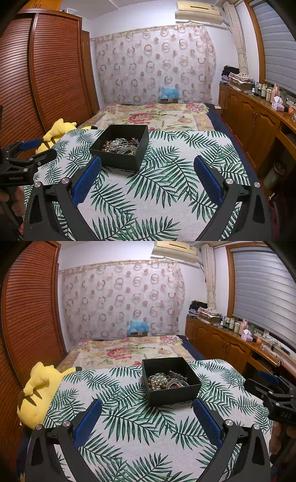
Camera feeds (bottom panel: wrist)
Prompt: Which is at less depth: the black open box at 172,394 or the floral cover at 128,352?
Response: the black open box

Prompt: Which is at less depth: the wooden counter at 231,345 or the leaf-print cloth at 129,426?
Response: the leaf-print cloth

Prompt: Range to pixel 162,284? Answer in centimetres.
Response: 166.5 centimetres

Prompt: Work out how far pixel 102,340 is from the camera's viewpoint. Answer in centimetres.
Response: 138.7 centimetres

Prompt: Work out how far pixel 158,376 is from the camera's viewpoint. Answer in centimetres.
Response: 30.8 centimetres

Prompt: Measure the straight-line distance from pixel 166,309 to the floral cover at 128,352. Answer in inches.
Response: 53.0 inches

